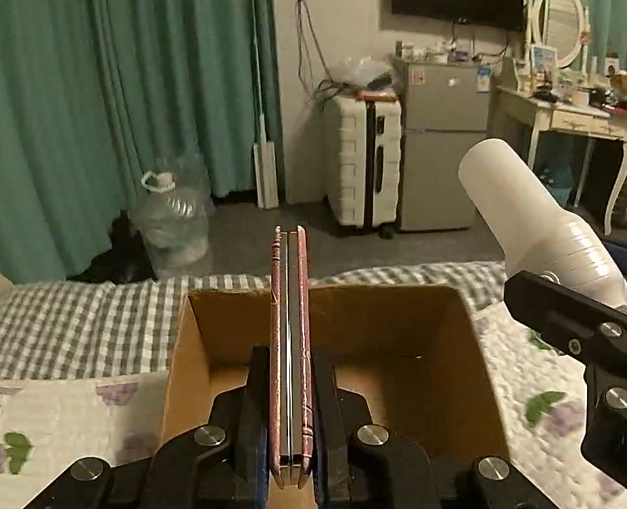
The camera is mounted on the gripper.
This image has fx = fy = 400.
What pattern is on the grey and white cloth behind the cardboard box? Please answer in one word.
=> Checked
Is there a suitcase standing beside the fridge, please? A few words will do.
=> Yes, a white one.
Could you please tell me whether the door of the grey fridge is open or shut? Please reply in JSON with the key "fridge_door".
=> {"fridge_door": "shut"}
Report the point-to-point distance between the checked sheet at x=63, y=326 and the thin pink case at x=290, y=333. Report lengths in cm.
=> Approximately 41.6 centimetres
